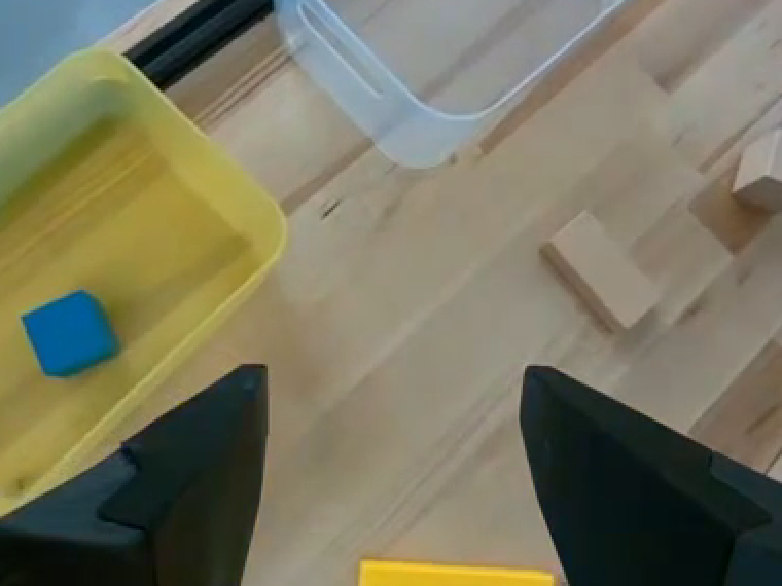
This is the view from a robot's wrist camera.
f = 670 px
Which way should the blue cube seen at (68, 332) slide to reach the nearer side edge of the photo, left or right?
left
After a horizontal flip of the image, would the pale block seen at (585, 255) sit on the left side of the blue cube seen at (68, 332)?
yes
